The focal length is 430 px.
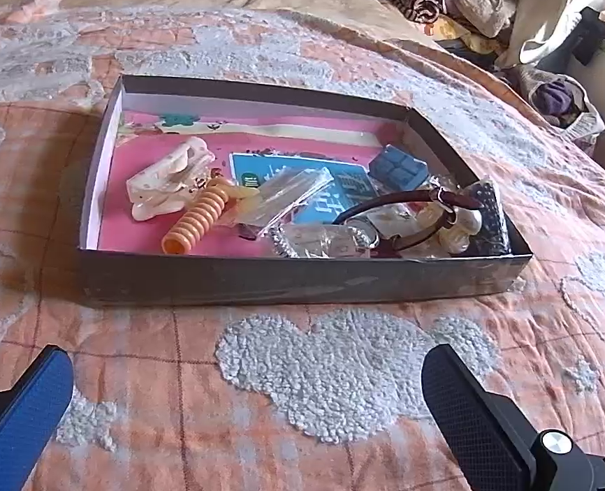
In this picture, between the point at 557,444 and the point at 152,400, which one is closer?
the point at 557,444

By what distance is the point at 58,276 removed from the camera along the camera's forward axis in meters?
0.214

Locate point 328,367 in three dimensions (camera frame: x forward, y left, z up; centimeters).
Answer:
(22.9, -1.5, -6.6)

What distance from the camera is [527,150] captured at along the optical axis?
549 mm

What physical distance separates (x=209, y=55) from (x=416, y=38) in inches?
26.75

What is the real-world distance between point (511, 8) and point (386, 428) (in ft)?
6.239

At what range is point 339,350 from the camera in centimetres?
24.0

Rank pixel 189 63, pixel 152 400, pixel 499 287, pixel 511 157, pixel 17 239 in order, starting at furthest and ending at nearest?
pixel 511 157 > pixel 189 63 > pixel 499 287 > pixel 17 239 > pixel 152 400

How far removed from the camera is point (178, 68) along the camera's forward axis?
463 millimetres

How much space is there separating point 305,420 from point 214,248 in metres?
0.119

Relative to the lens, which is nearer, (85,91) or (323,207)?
(323,207)

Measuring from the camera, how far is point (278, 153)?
357mm

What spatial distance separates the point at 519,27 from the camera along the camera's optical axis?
1496 millimetres

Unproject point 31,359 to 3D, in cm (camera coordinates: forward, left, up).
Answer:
(17.6, 13.2, -5.8)

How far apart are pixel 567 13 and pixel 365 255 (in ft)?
6.167

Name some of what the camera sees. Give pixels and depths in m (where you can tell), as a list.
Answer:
- blue bar (395, 166): 0.339 m
- dark red bracelet (406, 207)
- bedspread (175, 418): 0.183 m
- shallow dark box (300, 281): 0.235 m
- orange spiral hair tie (193, 223)

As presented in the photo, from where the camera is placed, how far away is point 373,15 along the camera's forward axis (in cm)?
109.9

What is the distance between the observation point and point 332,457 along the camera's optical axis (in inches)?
7.40
